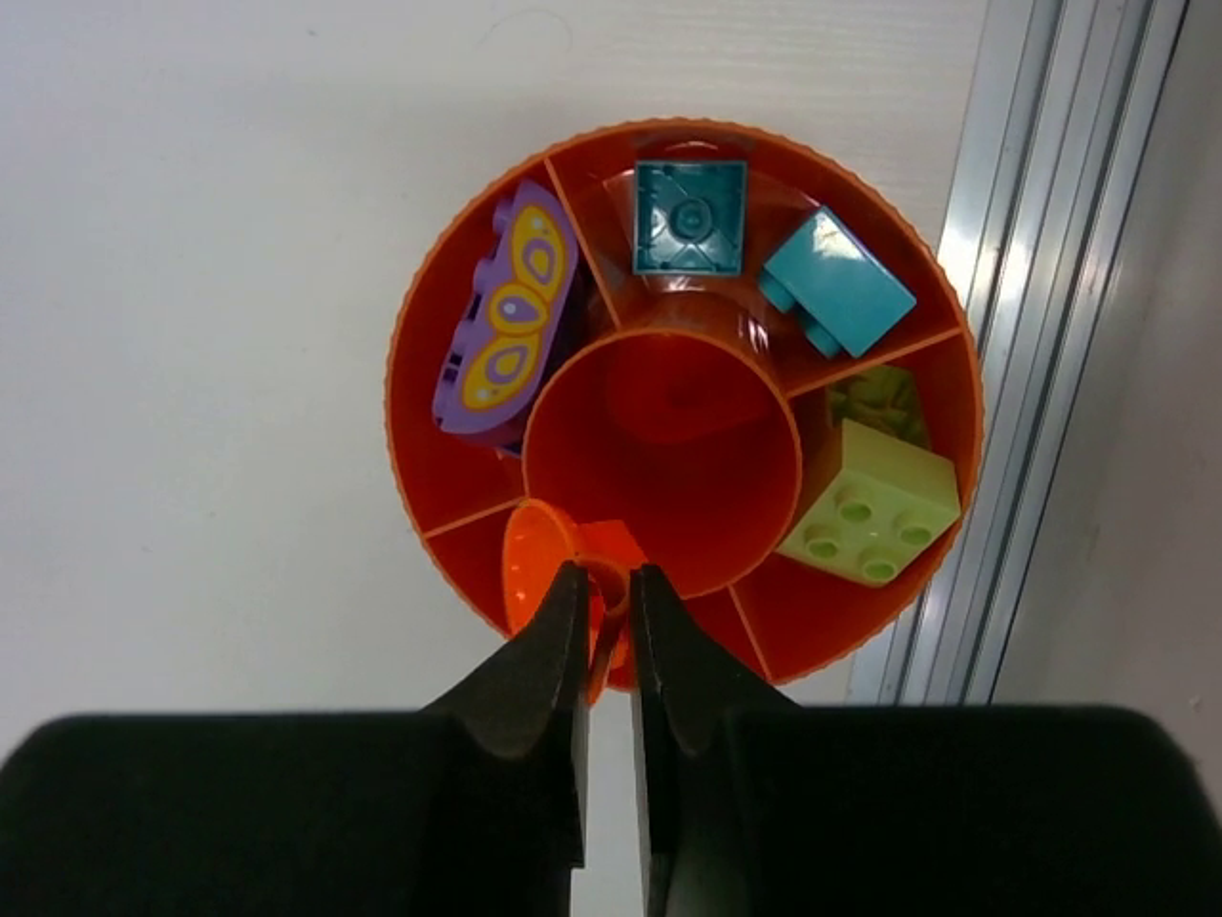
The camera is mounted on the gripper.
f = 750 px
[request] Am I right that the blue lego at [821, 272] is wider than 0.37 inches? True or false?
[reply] true
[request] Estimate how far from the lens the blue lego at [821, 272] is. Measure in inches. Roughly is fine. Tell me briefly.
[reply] Depth: 7 inches.
